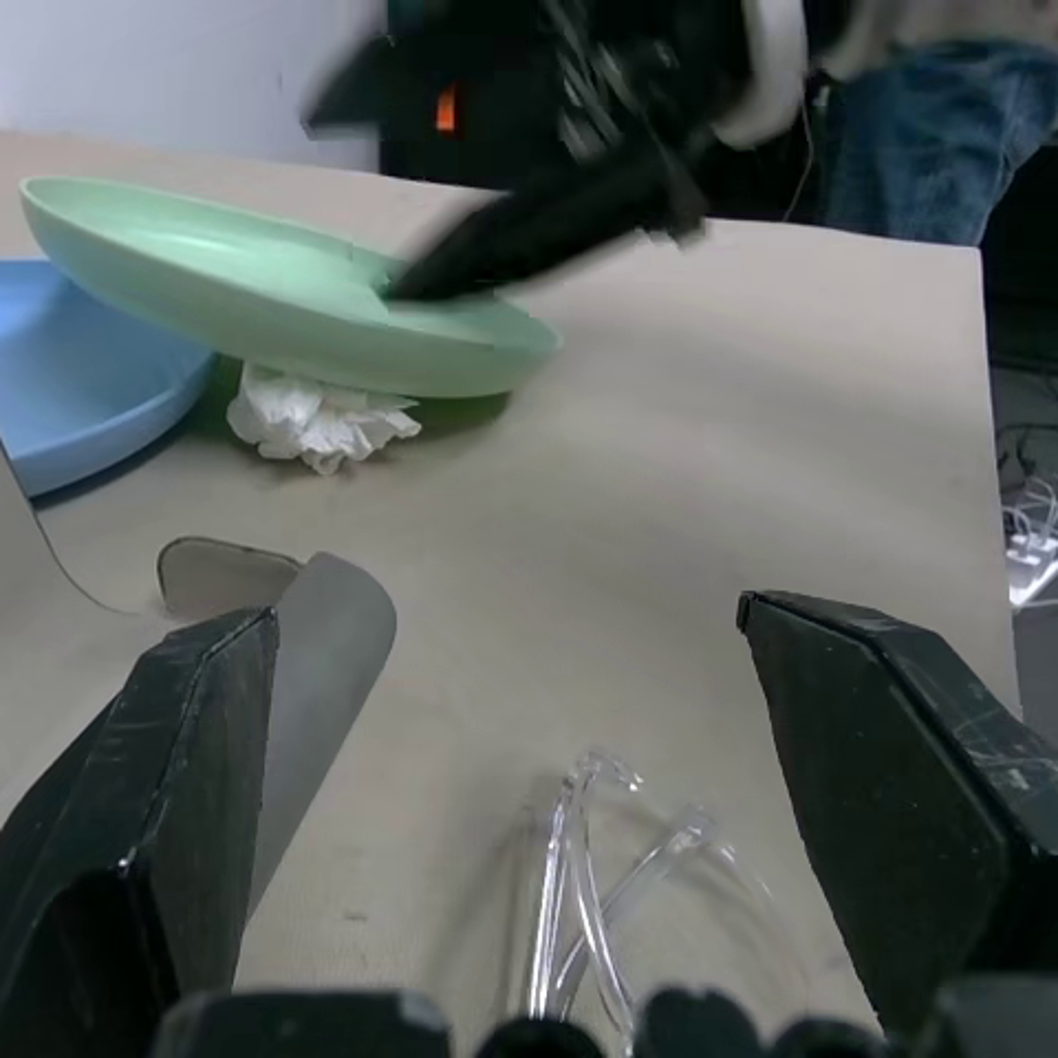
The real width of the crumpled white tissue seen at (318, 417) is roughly 0.026 meters.
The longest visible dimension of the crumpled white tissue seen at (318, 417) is 0.052 meters.
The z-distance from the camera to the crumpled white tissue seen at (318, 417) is 0.269 meters.
